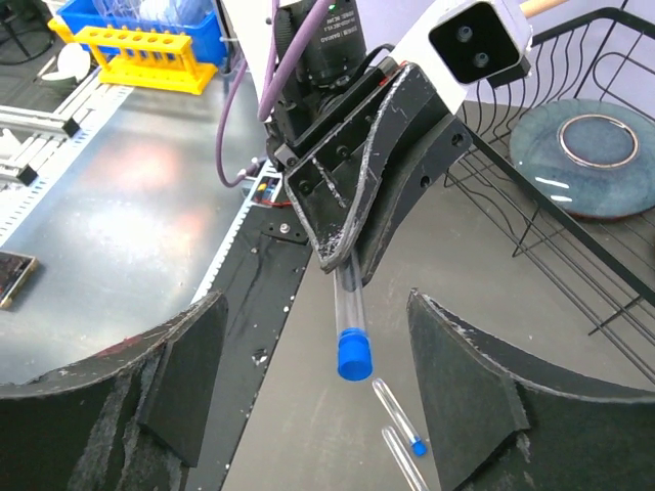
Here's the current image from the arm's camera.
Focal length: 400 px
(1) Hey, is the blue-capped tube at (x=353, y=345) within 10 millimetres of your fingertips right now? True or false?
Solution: False.
